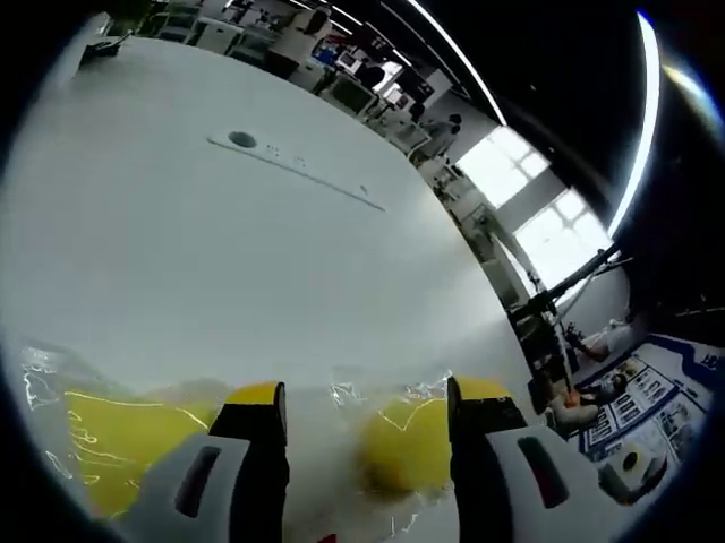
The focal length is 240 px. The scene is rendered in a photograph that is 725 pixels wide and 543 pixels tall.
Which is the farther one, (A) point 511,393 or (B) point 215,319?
(A) point 511,393

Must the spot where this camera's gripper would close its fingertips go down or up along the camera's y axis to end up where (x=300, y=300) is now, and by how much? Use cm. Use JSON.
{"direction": "up", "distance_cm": 2.9}

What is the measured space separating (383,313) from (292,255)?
0.348 ft

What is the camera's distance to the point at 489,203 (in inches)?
172.52

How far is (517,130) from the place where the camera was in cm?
393.9

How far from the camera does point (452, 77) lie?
167.42 inches

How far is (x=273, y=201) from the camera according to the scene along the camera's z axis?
22.2 centimetres

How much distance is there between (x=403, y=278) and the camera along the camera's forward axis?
12.15 inches

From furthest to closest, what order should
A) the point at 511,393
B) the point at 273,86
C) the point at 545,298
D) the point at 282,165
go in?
the point at 545,298 > the point at 273,86 > the point at 511,393 > the point at 282,165

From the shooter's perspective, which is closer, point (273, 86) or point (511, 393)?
point (511, 393)

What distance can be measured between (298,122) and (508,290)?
2.618 metres

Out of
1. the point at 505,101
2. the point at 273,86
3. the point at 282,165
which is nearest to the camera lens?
the point at 282,165

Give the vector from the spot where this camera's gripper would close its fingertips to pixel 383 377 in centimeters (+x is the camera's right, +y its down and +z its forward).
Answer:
(1.7, 3.9, 6.5)

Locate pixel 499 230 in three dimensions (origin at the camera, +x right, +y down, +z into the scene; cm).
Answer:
(262.7, -83.7, 420.2)

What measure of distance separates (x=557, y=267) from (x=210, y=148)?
16.151ft

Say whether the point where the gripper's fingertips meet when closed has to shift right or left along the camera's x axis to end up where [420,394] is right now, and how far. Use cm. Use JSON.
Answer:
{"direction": "right", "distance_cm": 5.5}

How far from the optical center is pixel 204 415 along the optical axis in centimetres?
8.7

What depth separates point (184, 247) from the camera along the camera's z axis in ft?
0.429

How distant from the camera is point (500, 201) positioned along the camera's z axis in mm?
4262

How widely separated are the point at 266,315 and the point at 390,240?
9.18 inches

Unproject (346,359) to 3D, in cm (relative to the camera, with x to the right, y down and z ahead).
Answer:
(-1.6, 6.7, 17.6)

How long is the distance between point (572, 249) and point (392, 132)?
3798mm

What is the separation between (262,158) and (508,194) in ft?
16.977

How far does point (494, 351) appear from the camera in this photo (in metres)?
0.394

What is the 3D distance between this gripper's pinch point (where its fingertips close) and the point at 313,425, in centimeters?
5.6

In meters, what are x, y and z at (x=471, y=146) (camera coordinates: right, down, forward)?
(2.467, -2.957, 4.685)
